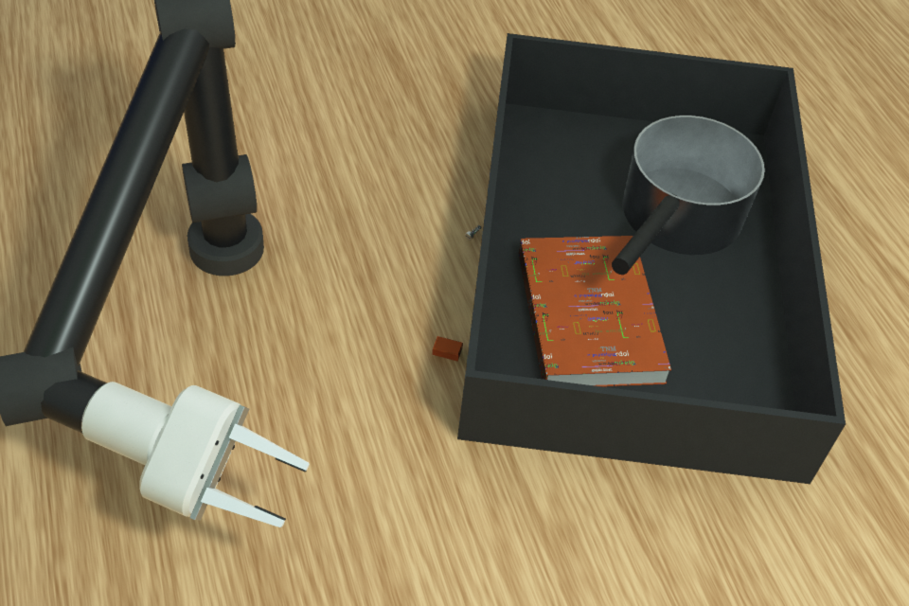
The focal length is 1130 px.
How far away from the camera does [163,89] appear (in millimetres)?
1188

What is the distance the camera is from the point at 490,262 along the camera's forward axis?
144.9 cm

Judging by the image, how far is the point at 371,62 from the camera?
1.700m

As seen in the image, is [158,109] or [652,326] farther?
[652,326]

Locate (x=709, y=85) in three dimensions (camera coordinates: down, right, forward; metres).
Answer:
(-0.307, 0.360, 1.594)

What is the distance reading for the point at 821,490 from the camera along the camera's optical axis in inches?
49.84

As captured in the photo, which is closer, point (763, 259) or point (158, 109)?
point (158, 109)

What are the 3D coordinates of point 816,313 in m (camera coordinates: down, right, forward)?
(0.012, 0.415, 1.296)

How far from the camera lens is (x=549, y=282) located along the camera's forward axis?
139.8 cm

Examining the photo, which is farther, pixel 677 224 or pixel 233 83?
pixel 233 83

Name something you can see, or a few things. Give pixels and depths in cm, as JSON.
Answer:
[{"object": "block", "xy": [447, 348], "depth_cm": 134.1}]

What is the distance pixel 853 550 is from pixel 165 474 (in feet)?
2.388

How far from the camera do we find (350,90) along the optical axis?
65.16 inches

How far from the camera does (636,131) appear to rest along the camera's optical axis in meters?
1.637

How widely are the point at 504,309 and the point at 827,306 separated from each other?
1.248ft

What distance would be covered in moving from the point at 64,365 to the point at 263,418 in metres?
0.245

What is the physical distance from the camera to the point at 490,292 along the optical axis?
1417 mm

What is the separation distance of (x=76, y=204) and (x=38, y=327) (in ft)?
1.246
